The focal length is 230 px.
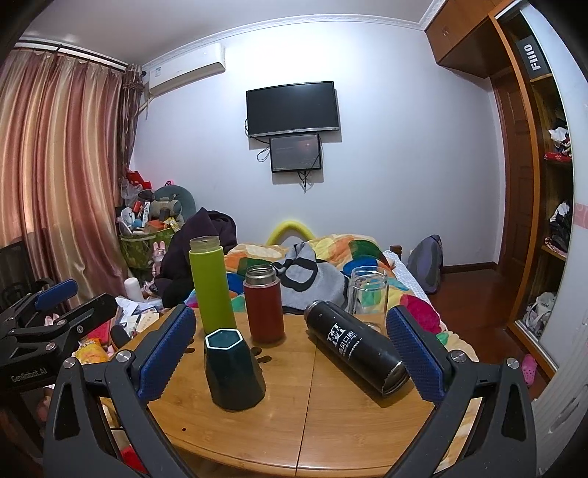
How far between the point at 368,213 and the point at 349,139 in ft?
2.064

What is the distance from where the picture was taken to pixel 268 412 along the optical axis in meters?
0.216

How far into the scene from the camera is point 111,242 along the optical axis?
1.535 meters

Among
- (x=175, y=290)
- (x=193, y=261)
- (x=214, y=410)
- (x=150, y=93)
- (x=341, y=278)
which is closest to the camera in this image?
(x=214, y=410)

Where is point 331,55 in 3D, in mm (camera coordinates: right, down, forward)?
(368, -1639, 1442)

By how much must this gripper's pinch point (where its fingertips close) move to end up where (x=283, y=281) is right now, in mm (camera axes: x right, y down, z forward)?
(-16, 71, 524)

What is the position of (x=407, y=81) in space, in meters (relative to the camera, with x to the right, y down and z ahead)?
(1.033, -1.423, 1.406)

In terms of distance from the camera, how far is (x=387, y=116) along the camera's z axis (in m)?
1.542

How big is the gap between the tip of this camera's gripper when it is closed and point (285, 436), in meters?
0.177

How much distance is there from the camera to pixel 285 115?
1.616m

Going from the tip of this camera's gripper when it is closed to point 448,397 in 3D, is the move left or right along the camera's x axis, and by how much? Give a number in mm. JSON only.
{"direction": "right", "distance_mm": 47}

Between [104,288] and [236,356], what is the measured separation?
1931mm

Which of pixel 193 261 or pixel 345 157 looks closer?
pixel 193 261

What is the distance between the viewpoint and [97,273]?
53.75 inches

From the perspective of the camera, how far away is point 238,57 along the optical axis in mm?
1546

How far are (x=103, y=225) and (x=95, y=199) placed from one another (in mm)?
240

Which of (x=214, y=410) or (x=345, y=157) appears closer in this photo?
(x=214, y=410)

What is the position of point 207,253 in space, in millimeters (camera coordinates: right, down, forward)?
(-134, 15, 357)

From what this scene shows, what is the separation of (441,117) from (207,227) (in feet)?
6.789

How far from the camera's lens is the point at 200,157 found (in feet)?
6.107

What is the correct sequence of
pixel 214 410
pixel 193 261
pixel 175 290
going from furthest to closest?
1. pixel 175 290
2. pixel 193 261
3. pixel 214 410

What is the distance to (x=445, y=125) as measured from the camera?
57.24 inches

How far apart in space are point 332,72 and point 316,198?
1.128 m

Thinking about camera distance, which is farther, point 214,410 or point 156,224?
point 156,224

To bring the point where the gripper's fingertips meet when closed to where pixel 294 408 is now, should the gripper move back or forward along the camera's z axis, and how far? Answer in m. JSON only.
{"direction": "forward", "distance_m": 0.091}

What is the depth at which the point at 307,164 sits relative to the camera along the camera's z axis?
5.580 feet

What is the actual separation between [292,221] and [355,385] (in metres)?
1.706
